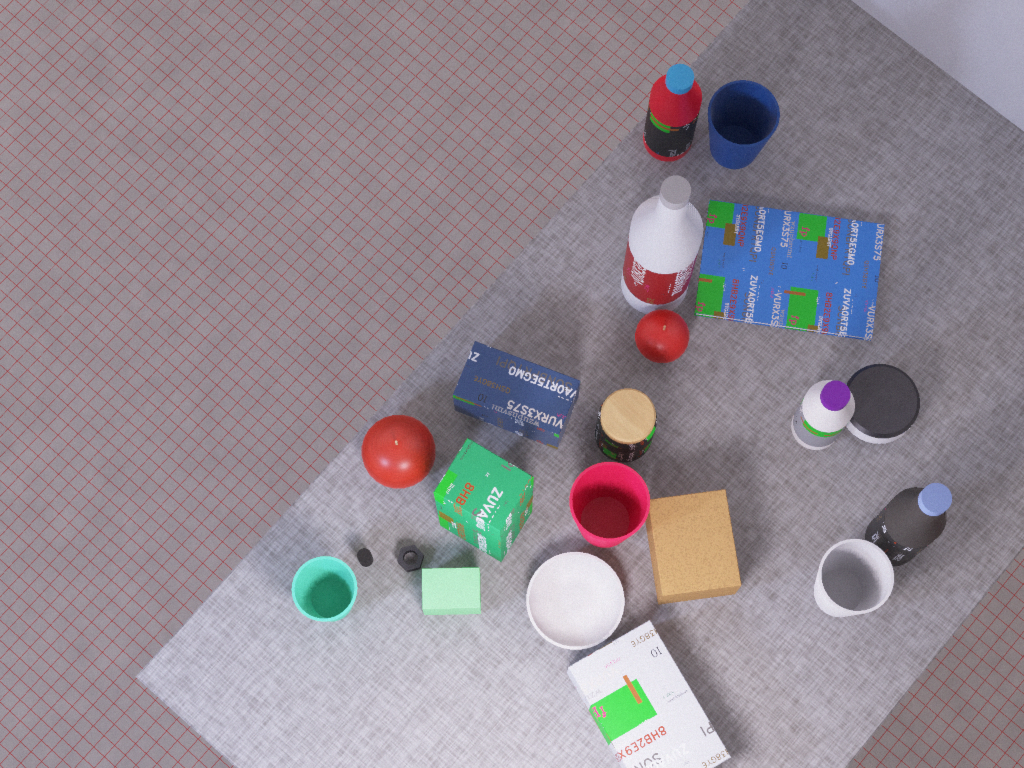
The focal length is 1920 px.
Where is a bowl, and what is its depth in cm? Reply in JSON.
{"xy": [575, 600], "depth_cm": 208.7}
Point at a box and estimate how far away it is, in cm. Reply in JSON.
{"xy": [516, 395], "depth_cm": 207.4}
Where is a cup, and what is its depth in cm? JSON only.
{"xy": [609, 503], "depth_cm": 211.4}
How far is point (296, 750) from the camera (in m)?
2.050
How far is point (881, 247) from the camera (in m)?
2.183
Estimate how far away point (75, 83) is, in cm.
310.0
